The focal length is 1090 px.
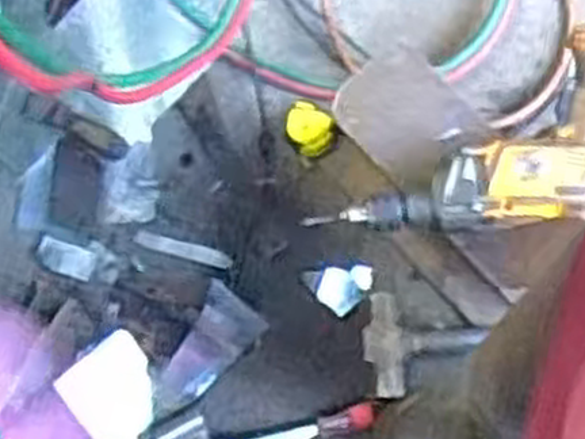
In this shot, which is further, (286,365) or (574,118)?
(286,365)

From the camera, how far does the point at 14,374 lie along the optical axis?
1307mm

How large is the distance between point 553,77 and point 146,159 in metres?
0.58

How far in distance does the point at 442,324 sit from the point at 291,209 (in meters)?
0.25

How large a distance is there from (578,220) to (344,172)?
37.7 centimetres

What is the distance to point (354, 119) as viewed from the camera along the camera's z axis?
1218mm

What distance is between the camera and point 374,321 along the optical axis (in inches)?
55.00

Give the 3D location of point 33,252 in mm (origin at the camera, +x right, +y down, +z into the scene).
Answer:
(-342, 43, 1445)

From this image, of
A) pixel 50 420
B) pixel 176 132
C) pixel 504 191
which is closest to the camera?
pixel 504 191

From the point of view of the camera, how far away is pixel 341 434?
138.5cm

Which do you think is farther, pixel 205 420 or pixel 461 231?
pixel 205 420

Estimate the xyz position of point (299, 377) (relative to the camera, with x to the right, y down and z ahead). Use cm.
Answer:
(1.0, 19.7, 138.6)

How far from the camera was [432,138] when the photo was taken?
3.979 ft

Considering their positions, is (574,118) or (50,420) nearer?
(574,118)

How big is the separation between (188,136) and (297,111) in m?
0.15

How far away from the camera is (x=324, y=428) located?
4.537ft

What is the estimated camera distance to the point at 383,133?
121.6 centimetres

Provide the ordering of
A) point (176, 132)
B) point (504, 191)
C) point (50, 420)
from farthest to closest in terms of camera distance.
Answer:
point (176, 132) > point (50, 420) > point (504, 191)

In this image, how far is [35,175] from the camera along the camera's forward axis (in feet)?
4.72

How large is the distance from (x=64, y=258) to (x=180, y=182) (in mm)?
181

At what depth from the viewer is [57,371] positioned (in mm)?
1342

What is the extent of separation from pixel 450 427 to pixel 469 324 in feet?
0.49

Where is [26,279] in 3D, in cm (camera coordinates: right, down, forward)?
(-34.7, 7.8, 143.5)
